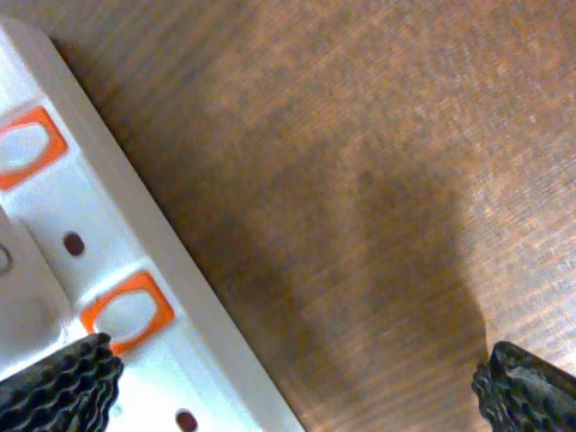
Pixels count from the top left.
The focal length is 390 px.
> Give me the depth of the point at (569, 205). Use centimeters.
9.2 cm.
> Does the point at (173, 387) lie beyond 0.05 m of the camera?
Yes.
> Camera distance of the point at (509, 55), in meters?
0.093 m.
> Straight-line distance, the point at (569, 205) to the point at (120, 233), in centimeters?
11.4 cm.
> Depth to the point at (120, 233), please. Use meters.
0.105 m.
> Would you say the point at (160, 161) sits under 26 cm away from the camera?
Yes.
